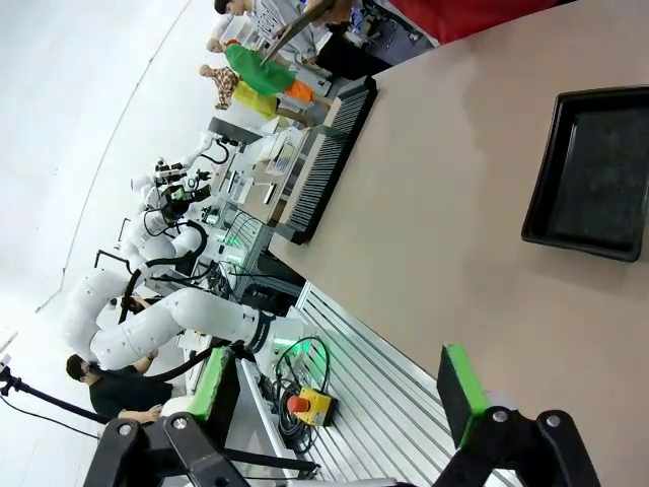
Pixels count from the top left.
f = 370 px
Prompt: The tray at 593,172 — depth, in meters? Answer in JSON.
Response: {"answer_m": 0.3}

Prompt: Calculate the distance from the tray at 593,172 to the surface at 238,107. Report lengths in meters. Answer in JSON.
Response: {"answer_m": 5.6}

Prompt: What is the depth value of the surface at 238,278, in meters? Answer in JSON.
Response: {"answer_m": 2.1}

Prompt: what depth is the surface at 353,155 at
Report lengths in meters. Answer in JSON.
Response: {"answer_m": 0.9}

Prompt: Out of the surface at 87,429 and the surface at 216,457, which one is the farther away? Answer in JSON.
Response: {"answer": "surface at 87,429"}

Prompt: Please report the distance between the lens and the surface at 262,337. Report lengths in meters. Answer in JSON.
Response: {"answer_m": 1.0}

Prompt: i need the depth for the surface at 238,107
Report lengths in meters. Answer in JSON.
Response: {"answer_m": 5.2}

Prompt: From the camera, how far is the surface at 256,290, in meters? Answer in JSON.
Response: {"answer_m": 2.4}

